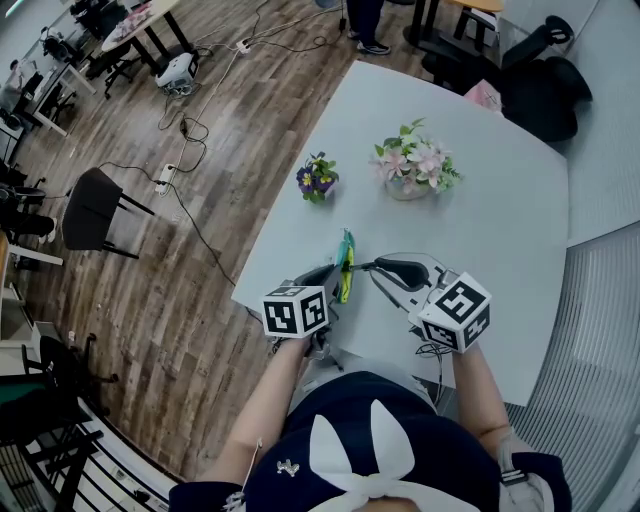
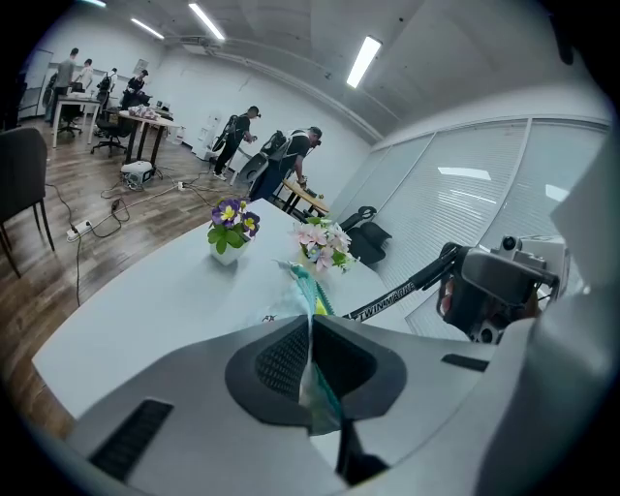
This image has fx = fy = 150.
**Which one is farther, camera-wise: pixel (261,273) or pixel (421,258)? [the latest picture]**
Pixel (421,258)

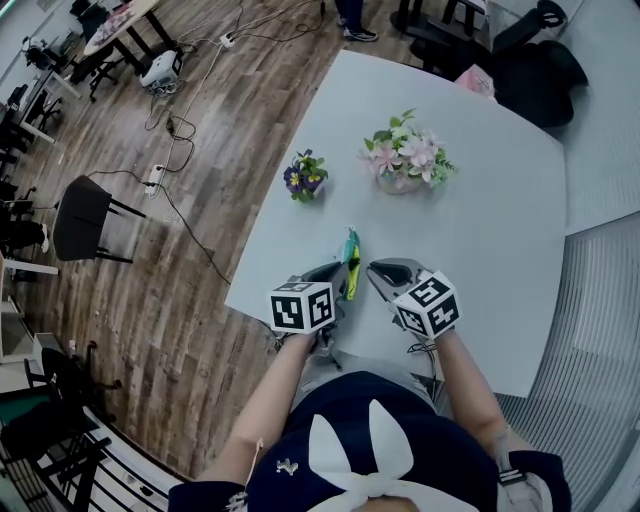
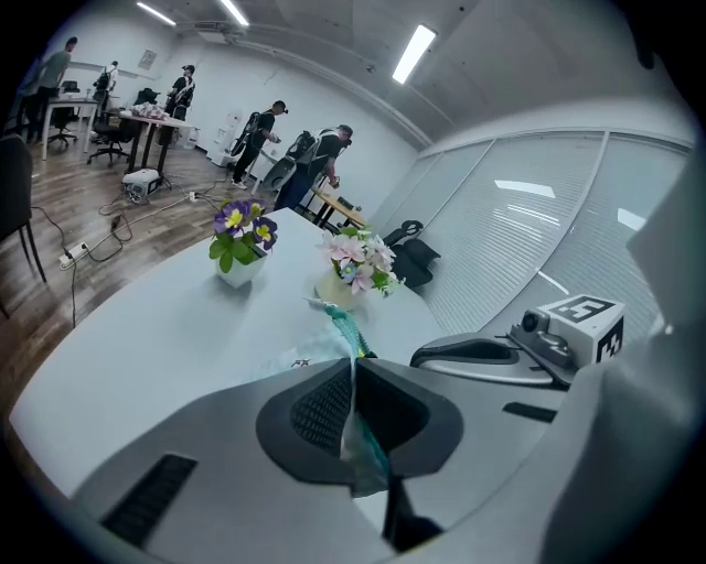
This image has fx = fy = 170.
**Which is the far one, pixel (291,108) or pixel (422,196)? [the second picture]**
Pixel (291,108)

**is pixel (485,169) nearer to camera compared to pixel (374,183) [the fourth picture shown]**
Yes

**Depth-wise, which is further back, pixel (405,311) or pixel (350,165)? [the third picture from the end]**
Pixel (350,165)

